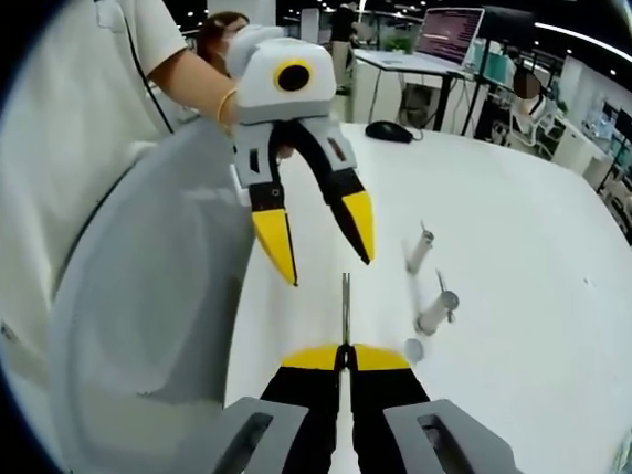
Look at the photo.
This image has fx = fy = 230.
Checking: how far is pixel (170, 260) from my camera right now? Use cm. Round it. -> That's 22 cm.
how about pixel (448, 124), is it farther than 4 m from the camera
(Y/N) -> N
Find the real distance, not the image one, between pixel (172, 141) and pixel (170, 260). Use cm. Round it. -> Best guess: 14 cm.
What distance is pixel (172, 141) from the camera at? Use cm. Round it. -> Close to 23 cm.
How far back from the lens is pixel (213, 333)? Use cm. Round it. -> Somewhere near 26 cm.
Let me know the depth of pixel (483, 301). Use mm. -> Roughly 223 mm from the viewpoint.
